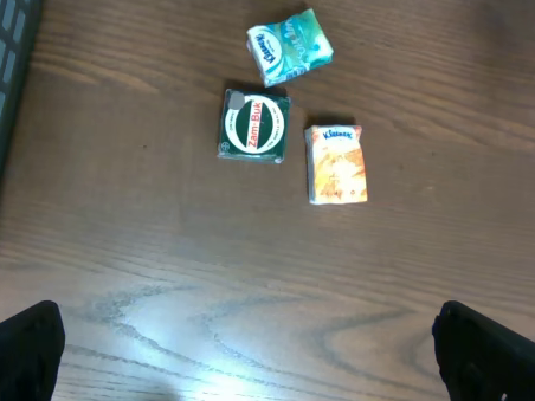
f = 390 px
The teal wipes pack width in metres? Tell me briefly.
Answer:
The teal wipes pack measures 0.068 meters across.
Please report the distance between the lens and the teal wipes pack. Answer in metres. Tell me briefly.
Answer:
From where the picture was taken, the teal wipes pack is about 0.357 meters away.
